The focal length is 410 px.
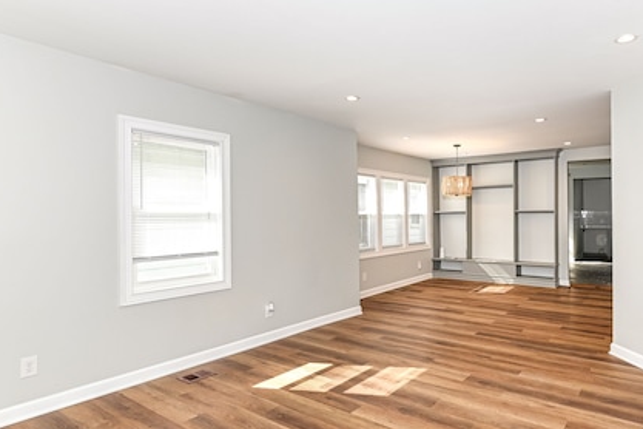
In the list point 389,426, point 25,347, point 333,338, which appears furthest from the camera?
point 333,338

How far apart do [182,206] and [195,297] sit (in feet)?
2.80

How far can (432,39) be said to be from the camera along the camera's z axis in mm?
2718

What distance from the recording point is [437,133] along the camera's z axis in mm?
5815

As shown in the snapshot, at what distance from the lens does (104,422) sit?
3.02 meters

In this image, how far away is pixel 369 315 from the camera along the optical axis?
569 centimetres

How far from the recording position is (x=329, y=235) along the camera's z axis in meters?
5.41

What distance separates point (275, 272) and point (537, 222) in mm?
5405

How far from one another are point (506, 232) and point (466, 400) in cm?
568

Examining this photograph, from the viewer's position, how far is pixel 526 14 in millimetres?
2295

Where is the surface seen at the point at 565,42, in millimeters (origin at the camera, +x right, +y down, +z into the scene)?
(1701, -1198, 2643)

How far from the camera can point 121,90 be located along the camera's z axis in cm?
365

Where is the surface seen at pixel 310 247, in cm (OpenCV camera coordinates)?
(-9, 41, 516)

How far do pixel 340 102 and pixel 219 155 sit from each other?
1330mm

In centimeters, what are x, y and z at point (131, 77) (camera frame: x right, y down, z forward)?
(-152, -113, 371)

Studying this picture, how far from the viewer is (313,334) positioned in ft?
16.1

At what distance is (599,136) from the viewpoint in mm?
5798

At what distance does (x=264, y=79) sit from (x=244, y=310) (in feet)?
7.56

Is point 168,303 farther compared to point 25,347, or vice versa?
point 168,303

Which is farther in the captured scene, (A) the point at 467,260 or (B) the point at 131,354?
(A) the point at 467,260

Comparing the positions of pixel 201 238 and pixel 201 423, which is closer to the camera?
pixel 201 423

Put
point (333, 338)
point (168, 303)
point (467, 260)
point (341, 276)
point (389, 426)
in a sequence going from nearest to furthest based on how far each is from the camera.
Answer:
1. point (389, 426)
2. point (168, 303)
3. point (333, 338)
4. point (341, 276)
5. point (467, 260)

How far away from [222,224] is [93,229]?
1.10 metres
